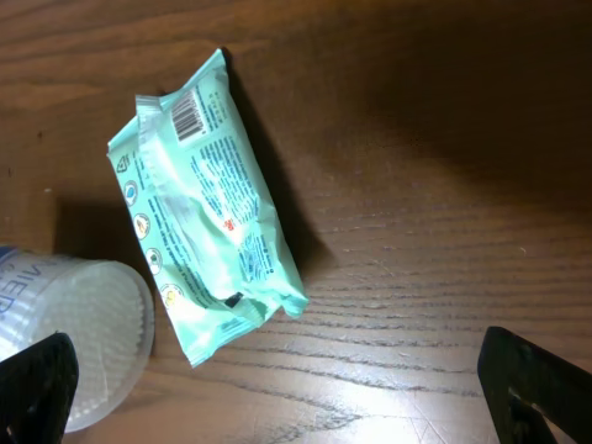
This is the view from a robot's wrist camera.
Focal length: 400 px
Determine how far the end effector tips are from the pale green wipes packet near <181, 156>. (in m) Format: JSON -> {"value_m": 0.119}
